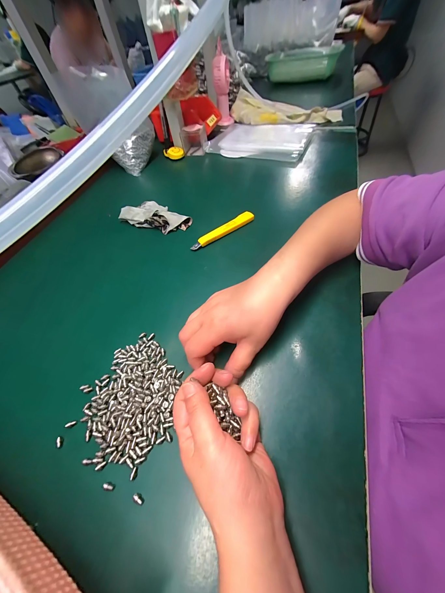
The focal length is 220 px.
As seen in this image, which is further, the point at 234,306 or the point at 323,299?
the point at 323,299

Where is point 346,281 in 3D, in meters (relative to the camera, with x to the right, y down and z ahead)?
(0.171, -0.021, 0.303)

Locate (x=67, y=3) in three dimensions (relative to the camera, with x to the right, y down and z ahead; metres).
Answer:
(-0.707, -1.338, 0.998)

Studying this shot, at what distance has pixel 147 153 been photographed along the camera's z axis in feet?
1.890

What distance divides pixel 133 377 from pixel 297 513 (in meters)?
0.199

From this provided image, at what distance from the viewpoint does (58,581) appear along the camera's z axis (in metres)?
0.154

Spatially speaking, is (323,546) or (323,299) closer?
(323,546)

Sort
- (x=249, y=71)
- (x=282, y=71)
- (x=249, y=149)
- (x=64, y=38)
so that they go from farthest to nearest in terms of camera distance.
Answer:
(x=64, y=38)
(x=282, y=71)
(x=249, y=71)
(x=249, y=149)

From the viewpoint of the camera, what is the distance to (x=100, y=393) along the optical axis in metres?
0.252

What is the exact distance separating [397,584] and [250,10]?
1.982m

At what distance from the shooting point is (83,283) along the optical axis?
13.99 inches

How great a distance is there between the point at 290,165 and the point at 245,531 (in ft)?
1.967

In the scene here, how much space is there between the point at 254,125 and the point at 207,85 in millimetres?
317

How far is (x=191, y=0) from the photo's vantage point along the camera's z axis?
42.4 centimetres

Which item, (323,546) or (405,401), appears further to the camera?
(405,401)

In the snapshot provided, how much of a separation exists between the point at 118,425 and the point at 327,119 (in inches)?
32.40

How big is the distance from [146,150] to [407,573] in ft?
2.553

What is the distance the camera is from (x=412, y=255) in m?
0.240

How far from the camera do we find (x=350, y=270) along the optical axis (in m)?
0.306

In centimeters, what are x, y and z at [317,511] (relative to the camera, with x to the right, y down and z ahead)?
(7.6, 17.2, 17.5)

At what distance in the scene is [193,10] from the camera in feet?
1.428

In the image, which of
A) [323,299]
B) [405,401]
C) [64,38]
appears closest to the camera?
[405,401]

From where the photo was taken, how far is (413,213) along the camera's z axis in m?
0.226
